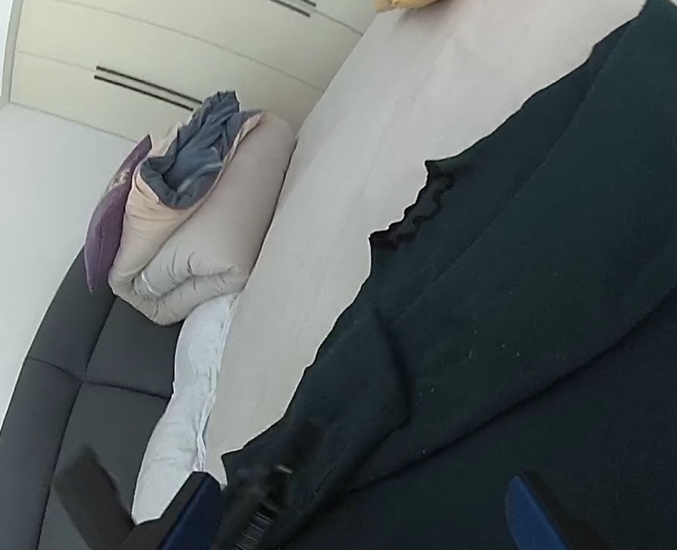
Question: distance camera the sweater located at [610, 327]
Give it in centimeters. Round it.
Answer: The distance between the lens and the sweater located at [610, 327] is 15 cm.

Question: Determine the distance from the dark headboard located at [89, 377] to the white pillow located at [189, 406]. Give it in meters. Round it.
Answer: As the crow flies, the dark headboard located at [89, 377] to the white pillow located at [189, 406] is 0.57 m.

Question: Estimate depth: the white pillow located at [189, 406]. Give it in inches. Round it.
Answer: The estimated depth of the white pillow located at [189, 406] from the camera is 44 in.

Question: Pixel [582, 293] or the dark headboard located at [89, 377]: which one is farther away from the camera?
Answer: Comparing how far pixel [582, 293] and the dark headboard located at [89, 377] are from the camera, the farther is the dark headboard located at [89, 377].

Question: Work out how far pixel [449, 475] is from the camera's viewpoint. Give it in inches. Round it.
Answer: The range from the camera to pixel [449, 475] is 8 in.

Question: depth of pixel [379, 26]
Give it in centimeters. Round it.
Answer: The distance between the lens and pixel [379, 26] is 103 cm.

